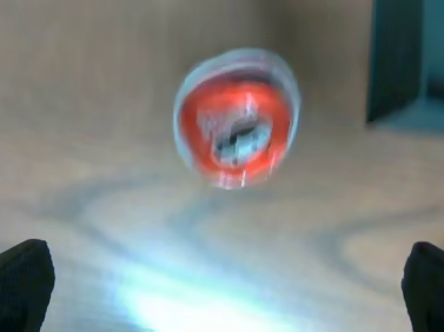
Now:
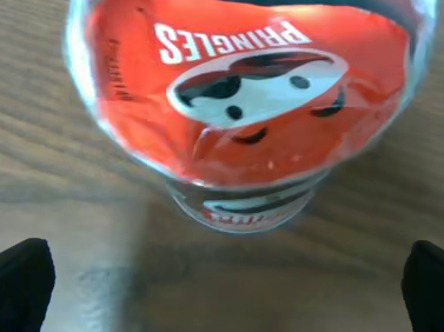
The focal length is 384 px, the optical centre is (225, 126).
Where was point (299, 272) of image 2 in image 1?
[269, 197]
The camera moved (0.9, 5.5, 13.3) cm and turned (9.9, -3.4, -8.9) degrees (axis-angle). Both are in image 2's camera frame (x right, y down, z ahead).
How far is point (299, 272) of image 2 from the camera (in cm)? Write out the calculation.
Same point in image 1: (269, 197)
Lens distortion: small
Corrected for the turn = (269, 197) rotated by (-9.9, 3.4, 8.9) degrees = (277, 278)
Disparity in x = 277 − 299 = -22 px
Pixels from centre = 277 − 225 = 52 px
Depth = (focal length × move right − pixels from centre × move ahead) / disparity = (384 × 0.9 − 52 × 13.3) / (-22) = (345.6 − 691.6) / (-22) = -346 / (-22) = 15.7 cm
